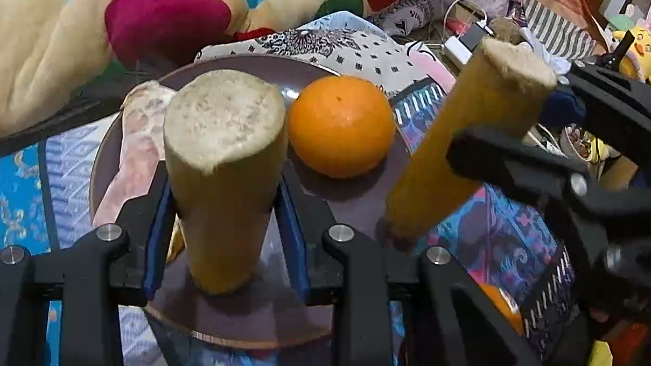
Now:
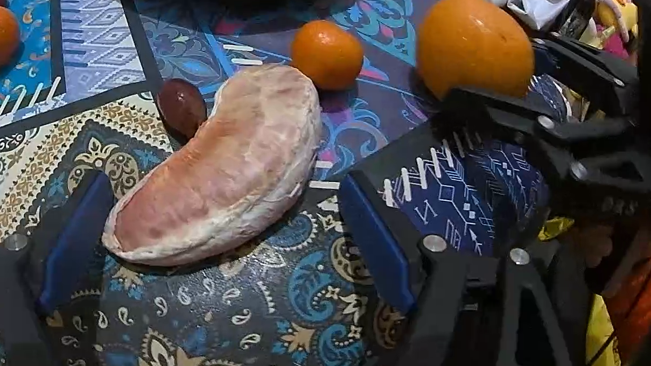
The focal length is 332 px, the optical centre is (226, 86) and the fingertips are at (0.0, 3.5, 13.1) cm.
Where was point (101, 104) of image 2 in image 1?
out of view
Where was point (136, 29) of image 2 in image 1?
[168, 351]
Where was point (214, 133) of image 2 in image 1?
out of view
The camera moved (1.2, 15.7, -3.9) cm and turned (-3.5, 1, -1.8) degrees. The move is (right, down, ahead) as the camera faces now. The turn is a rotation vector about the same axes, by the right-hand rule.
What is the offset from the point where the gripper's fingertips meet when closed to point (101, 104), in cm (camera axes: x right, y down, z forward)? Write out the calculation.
Match in image 1: out of view, so can't triangulate
Estimated depth ≈ 14.1 cm
Right of the camera ≈ -5.6 cm
Down from the camera ≈ 0.8 cm
Offset = (right, down, depth) − fingertips = (-5.6, 0.8, 14.1) − (0.0, 3.5, 13.1) = (-5.6, -2.7, 1.0) cm
Would closing now pinch that exact spot? no
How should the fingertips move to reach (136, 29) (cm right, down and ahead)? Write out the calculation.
Match in image 1: (168, 351)
Lens distortion: too large to triangulate
Estimated depth ≈ 17.4 cm
Right of the camera ≈ -4.9 cm
Down from the camera ≈ -3.1 cm
Offset = (right, down, depth) − fingertips = (-4.9, -3.1, 17.4) − (0.0, 3.5, 13.1) = (-4.9, -6.6, 4.3) cm
Would closing now pinch that exact spot? no
